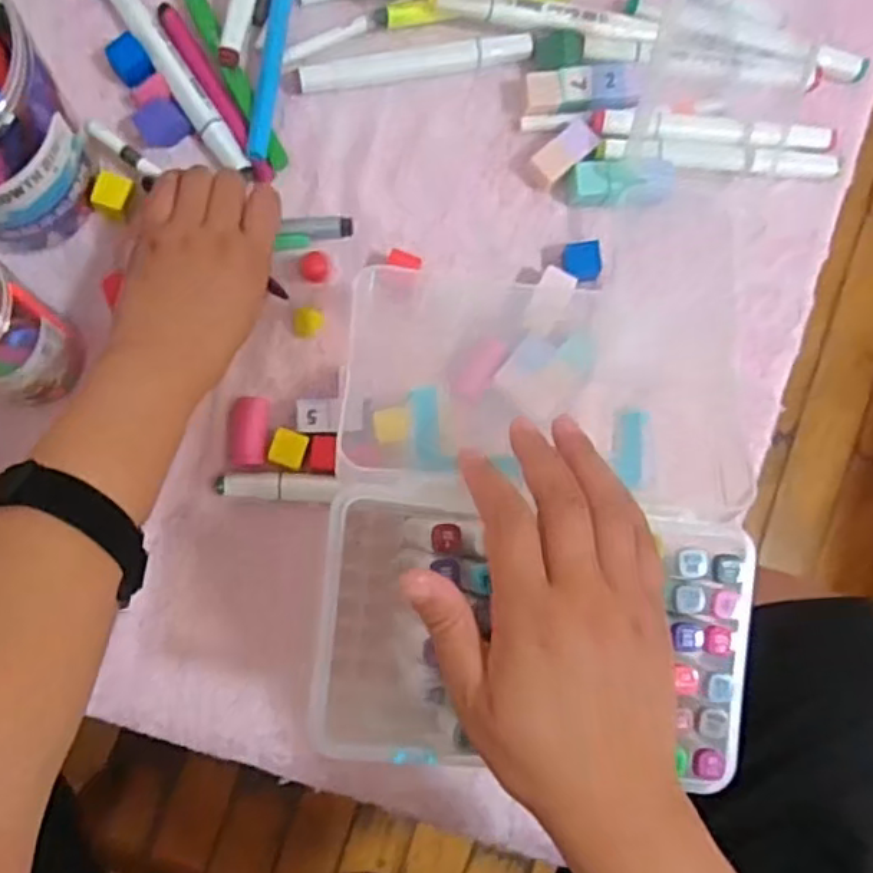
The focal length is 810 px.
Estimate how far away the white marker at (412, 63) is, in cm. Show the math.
Opposite edges: (295, 80), (532, 46)
Real span across the line of sight ≈ 14.6 cm
Span in the image = sqrt((532 - 295)^2 + (80 - 46)^2) = 239 px
Distance = focal length * real span / span in the image = 810 * 14.6 / 239 = 49.5 cm
